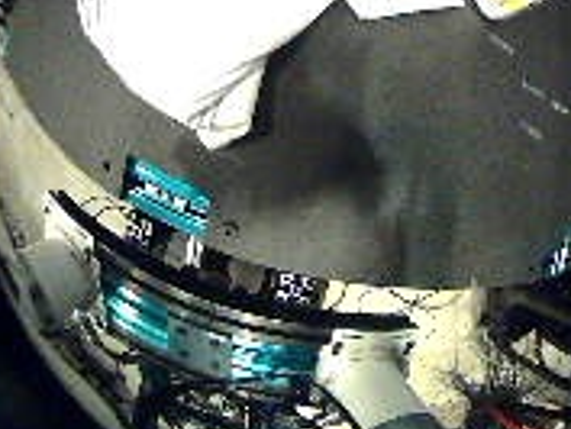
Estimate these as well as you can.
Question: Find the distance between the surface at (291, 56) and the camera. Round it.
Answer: Approximately 19 centimetres.

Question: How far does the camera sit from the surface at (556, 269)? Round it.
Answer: That's 25 centimetres.

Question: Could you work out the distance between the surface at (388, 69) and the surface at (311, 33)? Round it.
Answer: Approximately 8 centimetres.

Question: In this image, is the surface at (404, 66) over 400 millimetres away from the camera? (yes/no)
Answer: No

